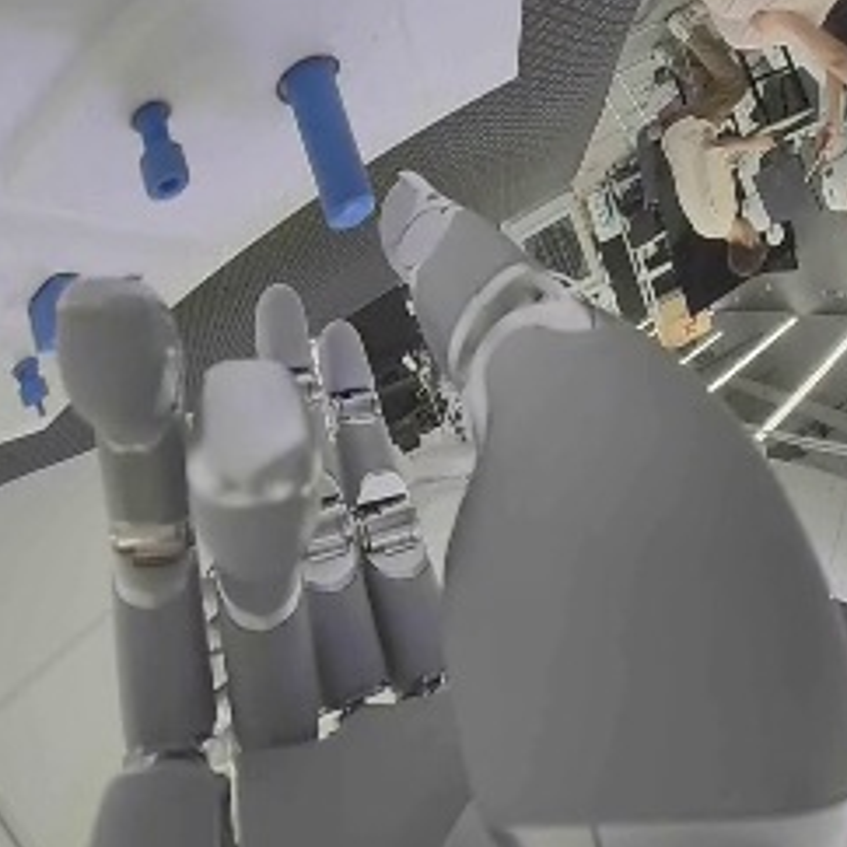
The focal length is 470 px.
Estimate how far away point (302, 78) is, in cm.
12.4
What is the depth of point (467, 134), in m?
0.271
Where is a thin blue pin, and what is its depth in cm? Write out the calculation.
Position in the image: (309, 89)
Edge pixels: (302, 59), (347, 225)
Size in pixels = sqrt((347 - 302)**2 + (225 - 59)**2) = 172 px
Physical size ~ 4.6 cm
Depth = focal length * physical size / size in pixels = 470 * 4.6 / 172 = 12.6 cm
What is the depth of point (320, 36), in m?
0.121
